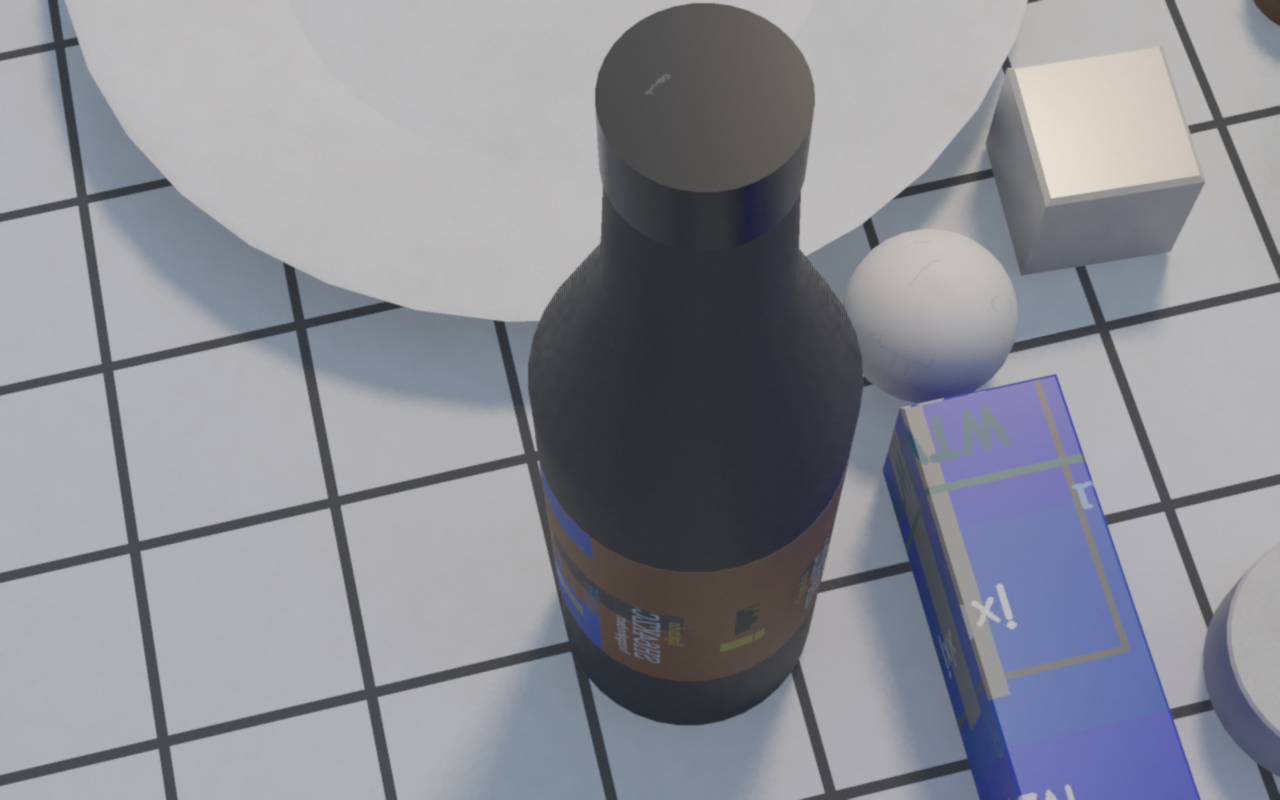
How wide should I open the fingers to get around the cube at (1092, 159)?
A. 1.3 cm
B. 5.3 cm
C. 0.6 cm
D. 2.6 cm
B
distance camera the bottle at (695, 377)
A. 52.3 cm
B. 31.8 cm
B
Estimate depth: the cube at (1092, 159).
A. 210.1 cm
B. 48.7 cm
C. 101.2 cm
B
